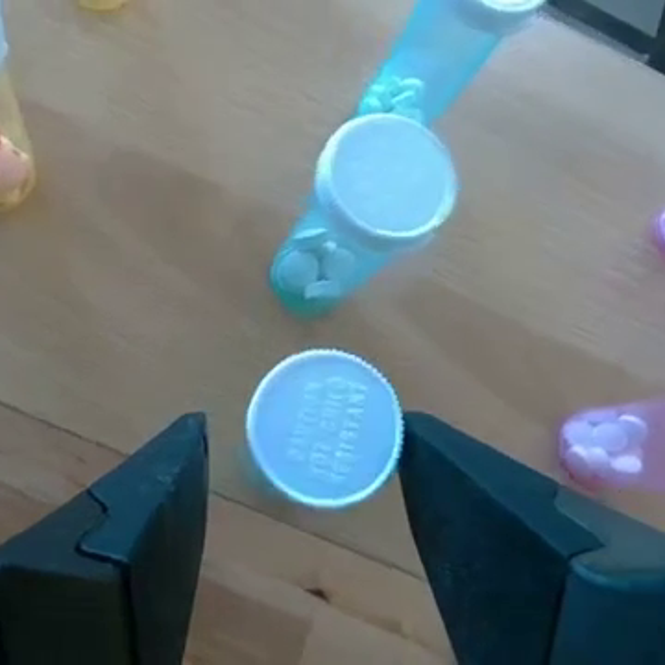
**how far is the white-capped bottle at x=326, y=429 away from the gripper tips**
About 1.3 centimetres.

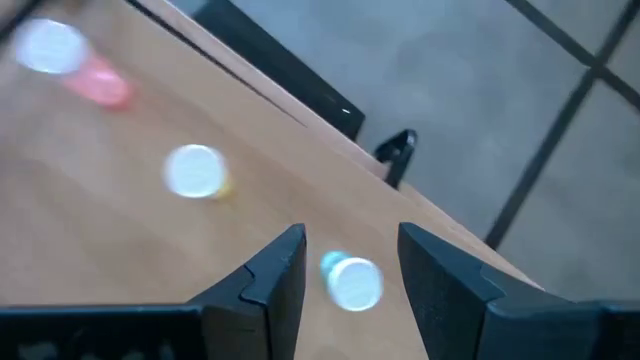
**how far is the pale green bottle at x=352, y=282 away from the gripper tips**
About 6.5 centimetres.

